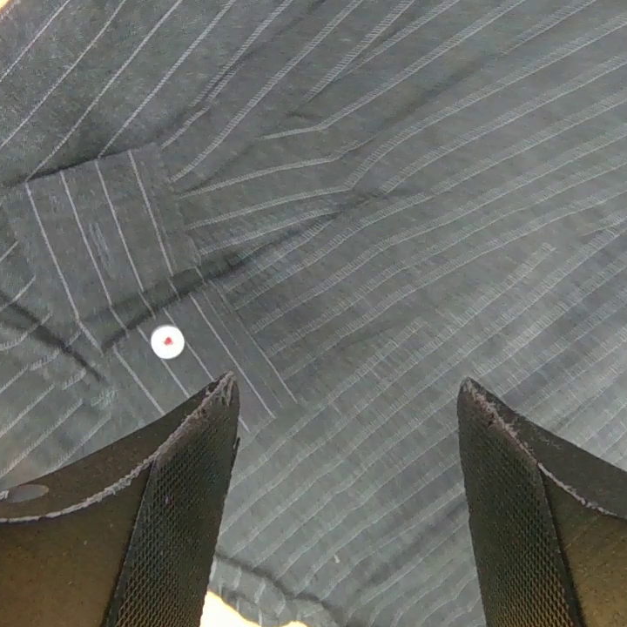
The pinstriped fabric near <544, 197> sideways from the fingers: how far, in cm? 7.7cm right, roughly.
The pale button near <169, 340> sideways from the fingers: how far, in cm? 7.1cm left, roughly.
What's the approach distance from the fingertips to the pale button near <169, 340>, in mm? 55mm forward.
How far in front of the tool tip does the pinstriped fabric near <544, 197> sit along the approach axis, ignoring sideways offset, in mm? Around 98mm to go.
